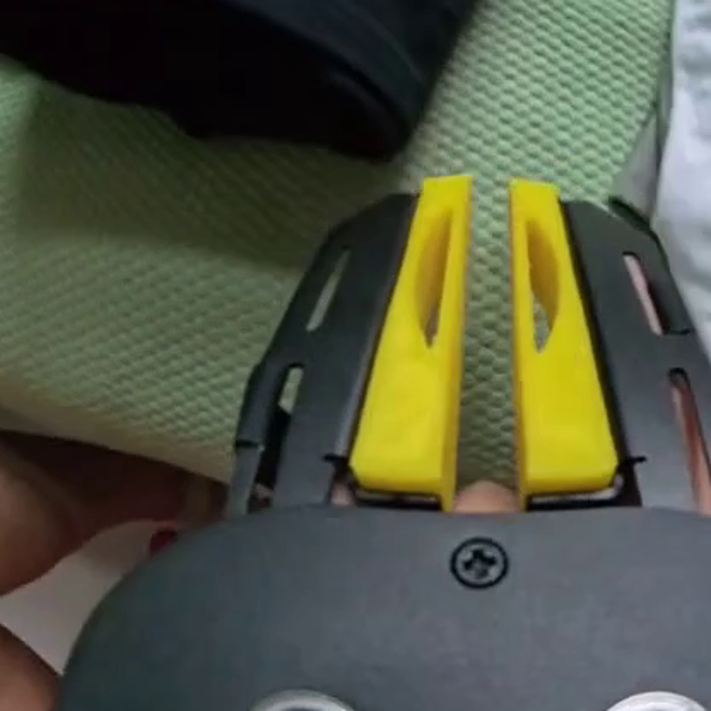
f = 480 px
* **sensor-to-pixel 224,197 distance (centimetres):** 19.9
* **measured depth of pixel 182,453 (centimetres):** 23.1
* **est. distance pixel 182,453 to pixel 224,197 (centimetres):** 11.9
